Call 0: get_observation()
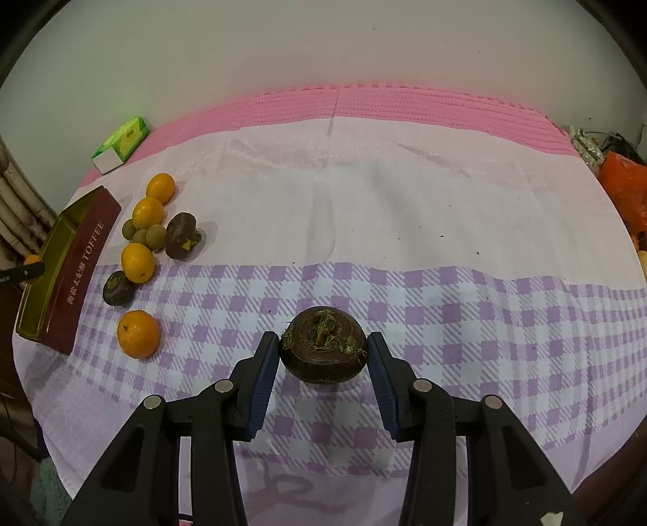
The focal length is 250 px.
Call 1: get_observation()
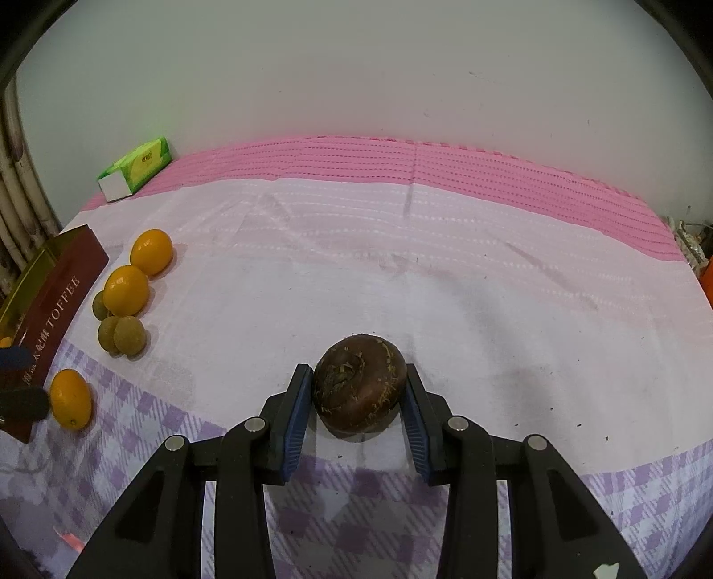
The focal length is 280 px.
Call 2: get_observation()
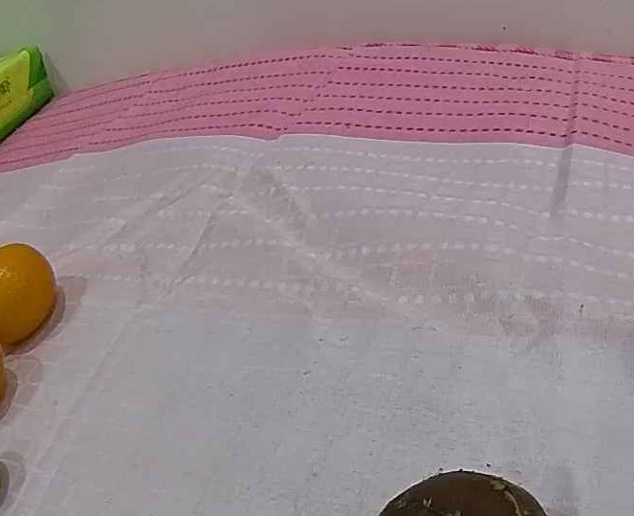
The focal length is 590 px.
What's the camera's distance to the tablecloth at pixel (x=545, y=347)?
15.6cm
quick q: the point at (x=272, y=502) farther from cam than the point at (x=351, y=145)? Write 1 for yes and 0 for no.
0
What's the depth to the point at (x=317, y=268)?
20.6cm
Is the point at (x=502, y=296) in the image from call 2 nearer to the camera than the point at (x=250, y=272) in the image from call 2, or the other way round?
the point at (x=502, y=296) in the image from call 2
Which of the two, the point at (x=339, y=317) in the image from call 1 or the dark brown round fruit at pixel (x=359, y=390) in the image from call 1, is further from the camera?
the point at (x=339, y=317) in the image from call 1
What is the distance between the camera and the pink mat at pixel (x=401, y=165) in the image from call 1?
27.9cm
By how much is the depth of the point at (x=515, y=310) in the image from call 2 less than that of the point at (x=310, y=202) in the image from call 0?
4.4cm
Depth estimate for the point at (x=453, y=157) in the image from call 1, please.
29.7cm
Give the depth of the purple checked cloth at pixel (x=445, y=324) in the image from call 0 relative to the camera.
14.3cm
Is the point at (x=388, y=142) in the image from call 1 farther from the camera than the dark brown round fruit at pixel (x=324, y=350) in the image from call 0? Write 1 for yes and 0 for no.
1
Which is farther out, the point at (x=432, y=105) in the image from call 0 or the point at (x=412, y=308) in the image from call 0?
the point at (x=432, y=105) in the image from call 0
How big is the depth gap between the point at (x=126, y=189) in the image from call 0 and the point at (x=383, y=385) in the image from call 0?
22.1cm
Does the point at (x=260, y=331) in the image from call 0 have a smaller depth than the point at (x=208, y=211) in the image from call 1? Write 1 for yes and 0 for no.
1
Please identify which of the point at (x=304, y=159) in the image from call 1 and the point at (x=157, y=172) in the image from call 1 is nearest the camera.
the point at (x=304, y=159) in the image from call 1
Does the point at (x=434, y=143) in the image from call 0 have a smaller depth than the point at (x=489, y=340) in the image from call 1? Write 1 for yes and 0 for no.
0
